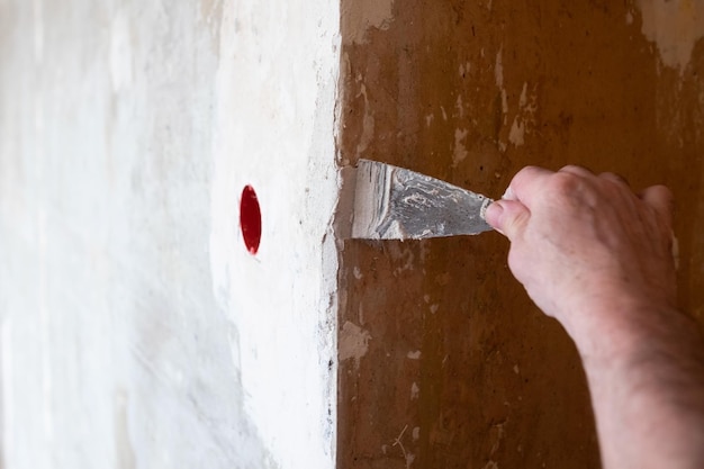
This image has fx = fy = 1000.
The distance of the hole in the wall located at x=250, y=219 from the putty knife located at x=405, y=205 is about 199 mm.
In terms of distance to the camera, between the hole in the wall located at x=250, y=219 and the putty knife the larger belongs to the hole in the wall.
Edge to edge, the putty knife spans 48 mm.
